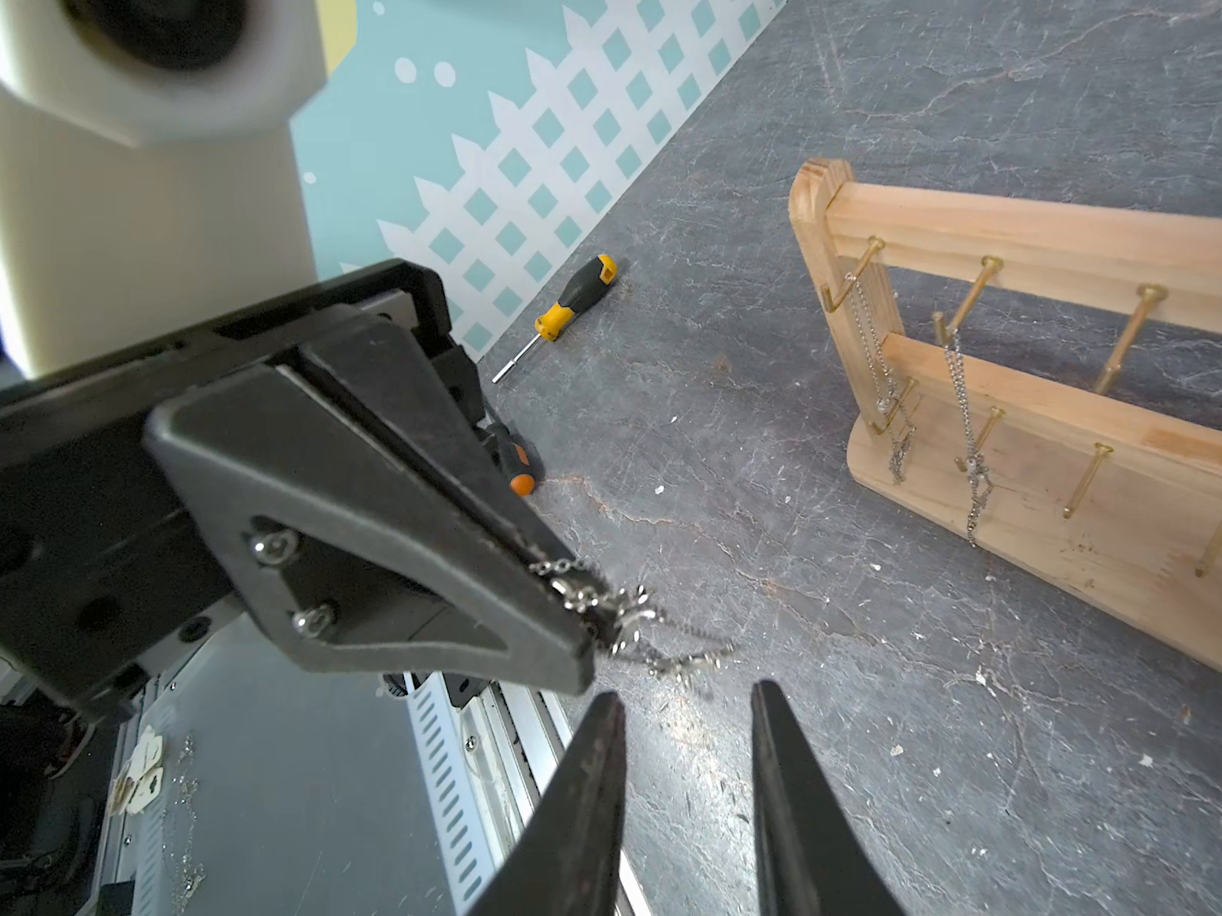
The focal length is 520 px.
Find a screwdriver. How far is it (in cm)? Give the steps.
Position in the image: (590, 284)
Endpoints: (492, 381), (613, 260)
Span in pixels = sqrt((613 - 492)^2 + (381 - 260)^2) = 171 px
Physical span ≈ 19.0 cm
Depth = focal length * physical span / span in pixels = 520 * 19.0 / 171 = 57.8 cm
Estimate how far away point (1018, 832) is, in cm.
23.1
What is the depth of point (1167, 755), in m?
0.219
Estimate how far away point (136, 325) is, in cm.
10.1
